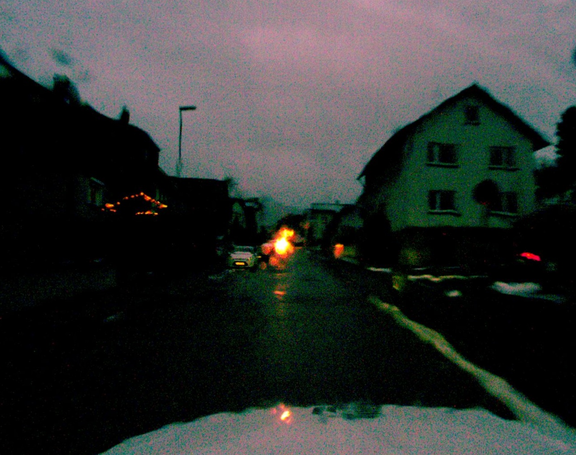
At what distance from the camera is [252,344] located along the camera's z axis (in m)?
7.01

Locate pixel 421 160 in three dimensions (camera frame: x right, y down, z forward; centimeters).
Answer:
(825, -405, 2623)

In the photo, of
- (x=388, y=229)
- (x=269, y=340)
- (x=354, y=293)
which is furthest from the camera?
(x=388, y=229)

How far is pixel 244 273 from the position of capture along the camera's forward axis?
26.9 metres

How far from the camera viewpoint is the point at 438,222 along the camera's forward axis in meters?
25.9

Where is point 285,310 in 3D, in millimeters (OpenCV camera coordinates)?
(-50, 1962, 10414)

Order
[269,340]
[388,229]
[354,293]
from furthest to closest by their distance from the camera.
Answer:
[388,229] > [354,293] > [269,340]

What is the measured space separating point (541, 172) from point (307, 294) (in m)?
20.5

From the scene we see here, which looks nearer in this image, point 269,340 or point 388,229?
point 269,340

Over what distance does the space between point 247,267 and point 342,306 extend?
1647 centimetres

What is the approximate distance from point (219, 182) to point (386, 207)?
21.0 metres

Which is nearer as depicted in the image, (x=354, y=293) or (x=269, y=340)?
(x=269, y=340)

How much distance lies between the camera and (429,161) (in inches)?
1033

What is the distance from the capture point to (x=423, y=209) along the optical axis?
25.9 meters

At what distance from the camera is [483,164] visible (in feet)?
86.7

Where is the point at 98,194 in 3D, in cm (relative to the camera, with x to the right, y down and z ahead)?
(-1042, -179, 2578)

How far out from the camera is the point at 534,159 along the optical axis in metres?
26.5

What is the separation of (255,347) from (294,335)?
3.16 feet

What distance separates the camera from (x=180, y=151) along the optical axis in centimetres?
2173

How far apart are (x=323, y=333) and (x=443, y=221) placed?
67.1 feet

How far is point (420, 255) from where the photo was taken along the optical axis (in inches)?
1009

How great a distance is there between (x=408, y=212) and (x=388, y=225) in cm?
454

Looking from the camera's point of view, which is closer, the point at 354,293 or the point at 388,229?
the point at 354,293
